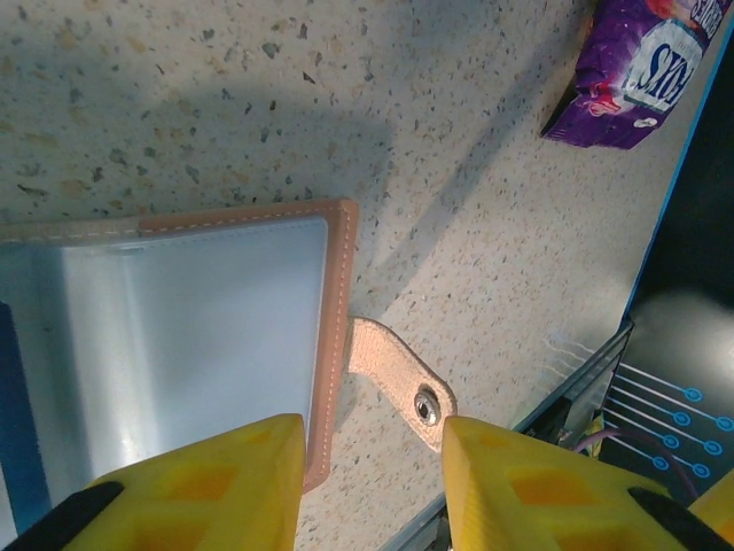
How much is the distance from the surface at <104, 476> to the bench near <229, 92>, in centimetres? Just the number. 7.6
how far away is the surface at <389, 287> from the camera in this shot
[centimetres] Just the number. 16.2
For this image, determine the depth of the surface at <49, 276>. [centimetres] Just the number. 7.4
What's the distance to the surface at <241, 130> from the camera position, in centimetres? Just the number. 10.0
How far does the camera sit from the surface at <25, 504>, in centimetres? Just the number. 8.3
What's the range from the camera to the bench near <229, 92>, in centimetres? Just the number. 9.5
What depth would a depth sensor at the camera report for the surface at <52, 125>, in centimetres? Just the number. 7.5
